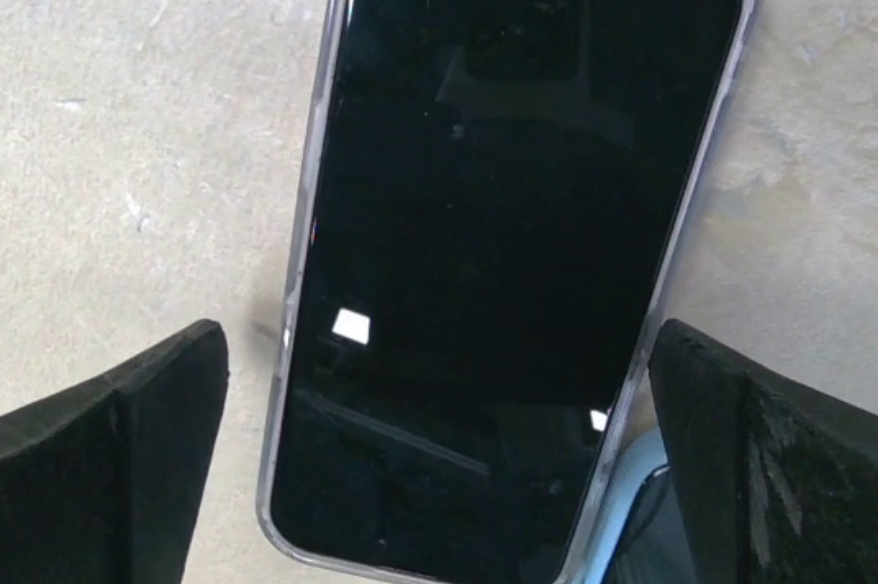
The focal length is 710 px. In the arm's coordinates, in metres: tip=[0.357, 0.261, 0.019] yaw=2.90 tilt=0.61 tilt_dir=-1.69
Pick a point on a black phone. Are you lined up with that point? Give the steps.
Black phone: pixel (541, 12)
Going straight down, the gripper lands at: (438, 334)
Error right in the image ~ 0.019 m
Error up in the image ~ 0.063 m
Image right, in the arm's axes = (cos(yaw), sin(yaw)) = (cos(2.90), sin(2.90)) = (-0.971, 0.239)
Image up, in the arm's axes = (-sin(yaw), cos(yaw)) = (-0.239, -0.971)
Move = error right * image right + error up * image up = 0.019 * (-0.971, 0.239) + 0.063 * (-0.239, -0.971) = (-0.034, -0.057) m
Target = tip + move = (0.357, 0.261) + (-0.034, -0.057) = (0.323, 0.204) m
Distance to move = sqrt((-0.034)**2 + (-0.057)**2) = 0.066 m
Lined up (within 0.02 m)? 0.066 >= 0.02, so no
